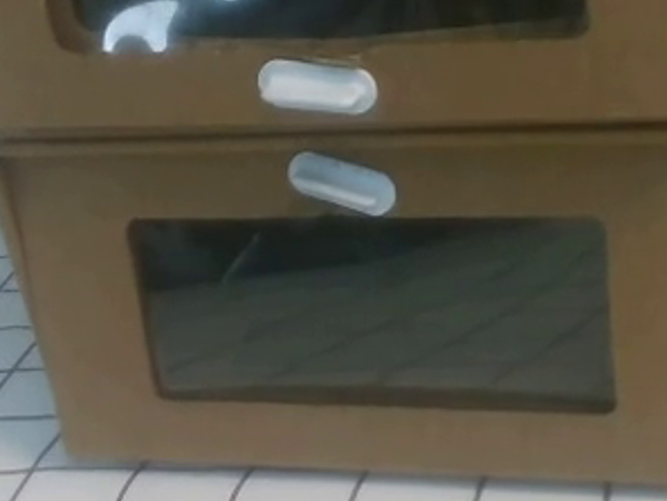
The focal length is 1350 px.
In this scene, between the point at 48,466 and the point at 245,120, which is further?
the point at 48,466

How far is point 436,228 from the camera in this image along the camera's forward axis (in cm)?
48.0

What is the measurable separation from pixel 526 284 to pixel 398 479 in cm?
10.7

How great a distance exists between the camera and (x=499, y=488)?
1.710ft

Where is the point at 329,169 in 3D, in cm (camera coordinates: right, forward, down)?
(-0.2, 47.3, -2.8)

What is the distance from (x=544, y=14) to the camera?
1.379 ft

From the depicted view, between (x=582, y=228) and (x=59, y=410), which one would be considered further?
(x=59, y=410)

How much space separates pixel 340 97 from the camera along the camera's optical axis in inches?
17.61

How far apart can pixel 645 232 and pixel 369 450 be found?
151 millimetres

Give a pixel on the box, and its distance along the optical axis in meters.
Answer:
(389, 117), 0.452 meters

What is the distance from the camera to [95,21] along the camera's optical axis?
0.477 metres

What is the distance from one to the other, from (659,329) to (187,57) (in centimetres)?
18.7

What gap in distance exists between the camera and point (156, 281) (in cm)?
53.2

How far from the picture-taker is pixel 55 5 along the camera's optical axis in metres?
0.477

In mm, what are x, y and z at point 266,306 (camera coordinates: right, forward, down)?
(-26, 521, 22)

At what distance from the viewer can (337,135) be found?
465 mm

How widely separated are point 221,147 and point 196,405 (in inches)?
4.80
